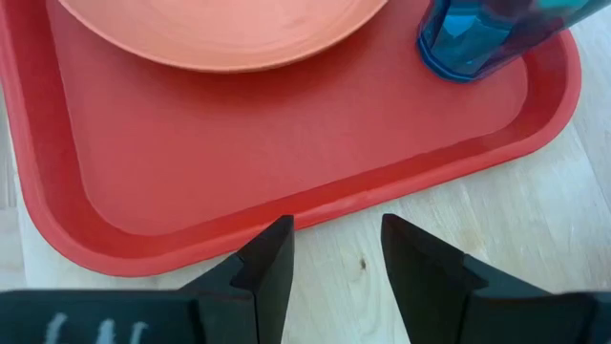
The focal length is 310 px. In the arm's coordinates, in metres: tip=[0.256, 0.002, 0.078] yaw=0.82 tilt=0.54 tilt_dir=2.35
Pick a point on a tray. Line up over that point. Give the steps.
Tray: at (170, 156)
Spot straight below the gripper: (320, 227)
Gap right in the image ~ -0.094 m
Gap up in the image ~ 0.044 m
Image right, in the arm's axes = (cos(yaw), sin(yaw)) = (cos(0.82), sin(0.82)) = (0.682, 0.731)
Image up, in the arm's axes = (-sin(yaw), cos(yaw)) = (-0.731, 0.682)
Move = gap right * image right + gap up * image up = -0.094 * (0.682, 0.731) + 0.044 * (-0.731, 0.682) = (-0.096, -0.039) m
Target = tip + move = (0.256, 0.002) + (-0.096, -0.039) = (0.160, -0.037) m
Distance to move = sqrt((-0.096)**2 + (-0.039)**2) = 0.104 m
Lined up already (within 0.02 m)? 0.104 >= 0.02, so no
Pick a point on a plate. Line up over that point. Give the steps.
Plate: at (223, 36)
Spot straight below the gripper: (320, 227)
Gap right in the image ~ -0.064 m
Gap up in the image ~ 0.122 m
Image right, in the arm's axes = (cos(yaw), sin(yaw)) = (cos(0.82), sin(0.82)) = (0.682, 0.731)
Image up, in the arm's axes = (-sin(yaw), cos(yaw)) = (-0.731, 0.682)
Move = gap right * image right + gap up * image up = -0.064 * (0.682, 0.731) + 0.122 * (-0.731, 0.682) = (-0.133, 0.036) m
Target = tip + move = (0.256, 0.002) + (-0.133, 0.036) = (0.123, 0.038) m
Distance to move = sqrt((-0.133)**2 + 0.036**2) = 0.138 m
Lined up already (within 0.02 m)? 0.138 >= 0.02, so no
